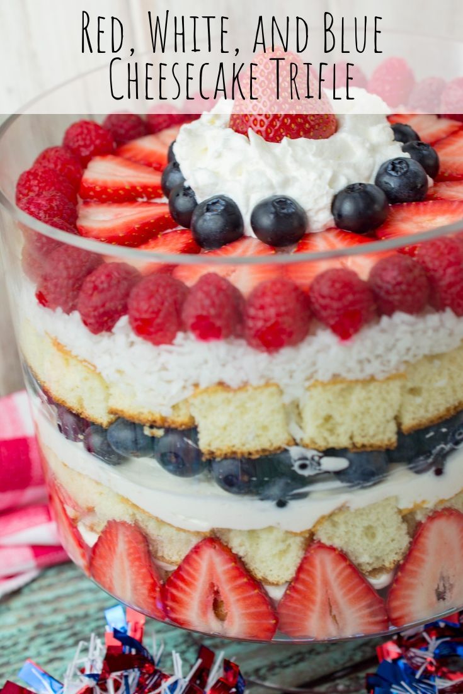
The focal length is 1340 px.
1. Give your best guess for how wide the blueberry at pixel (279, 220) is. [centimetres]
Around 2 cm, I'd say.
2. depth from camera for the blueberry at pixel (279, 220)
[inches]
Close to 17 in.
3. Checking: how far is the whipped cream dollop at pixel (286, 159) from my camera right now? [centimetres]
Roughly 46 cm from the viewpoint.
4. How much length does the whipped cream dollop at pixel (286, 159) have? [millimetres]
It comes to about 77 mm.
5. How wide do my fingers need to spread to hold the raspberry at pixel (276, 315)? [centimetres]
Something like 2 cm.
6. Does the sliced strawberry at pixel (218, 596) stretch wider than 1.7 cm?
yes
